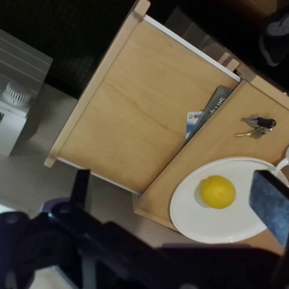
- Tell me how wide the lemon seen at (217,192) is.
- roughly 7.7 centimeters
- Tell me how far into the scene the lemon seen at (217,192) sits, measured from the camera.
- The depth is 61.1 centimeters.
